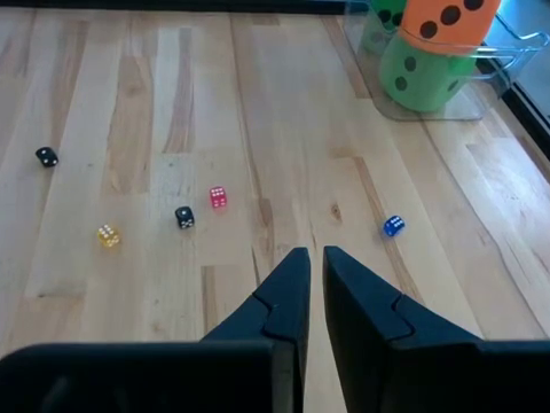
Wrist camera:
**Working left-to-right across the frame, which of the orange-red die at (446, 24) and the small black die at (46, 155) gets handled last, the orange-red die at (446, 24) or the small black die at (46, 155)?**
the orange-red die

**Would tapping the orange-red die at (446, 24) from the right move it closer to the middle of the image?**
yes

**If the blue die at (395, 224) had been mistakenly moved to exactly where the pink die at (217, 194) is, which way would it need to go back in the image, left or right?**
right

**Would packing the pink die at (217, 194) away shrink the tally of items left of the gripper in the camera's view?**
yes

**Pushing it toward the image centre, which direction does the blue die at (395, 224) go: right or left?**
left

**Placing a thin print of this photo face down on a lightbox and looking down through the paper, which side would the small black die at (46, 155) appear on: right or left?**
right

